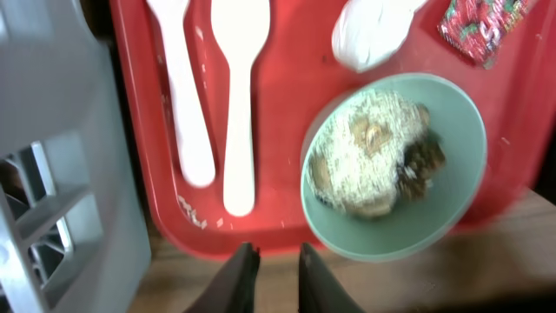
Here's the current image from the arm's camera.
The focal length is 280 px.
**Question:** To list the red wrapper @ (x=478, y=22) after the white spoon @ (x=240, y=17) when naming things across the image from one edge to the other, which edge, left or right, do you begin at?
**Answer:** Left

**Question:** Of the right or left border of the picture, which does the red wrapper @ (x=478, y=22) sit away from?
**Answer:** Left

